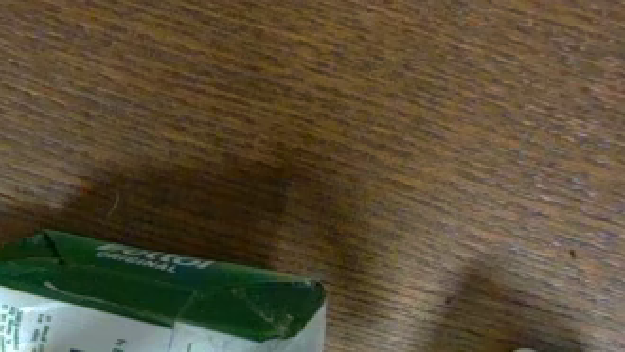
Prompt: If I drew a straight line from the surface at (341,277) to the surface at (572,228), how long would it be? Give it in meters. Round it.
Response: 0.04

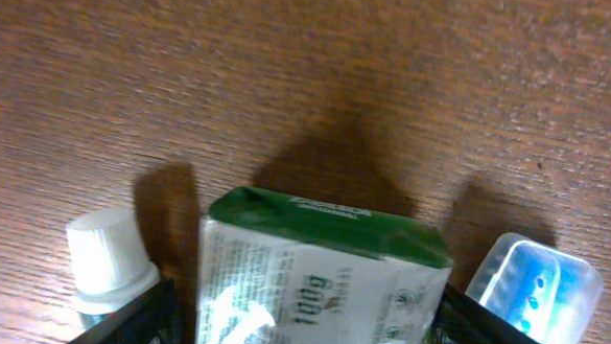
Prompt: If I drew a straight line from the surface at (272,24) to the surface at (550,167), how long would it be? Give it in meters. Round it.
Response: 0.08

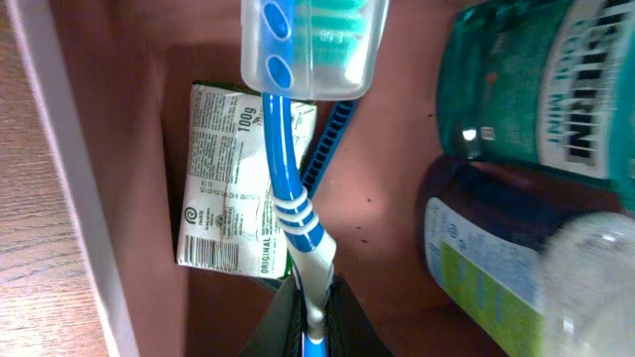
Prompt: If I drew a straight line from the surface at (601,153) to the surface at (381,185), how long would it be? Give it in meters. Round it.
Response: 0.11

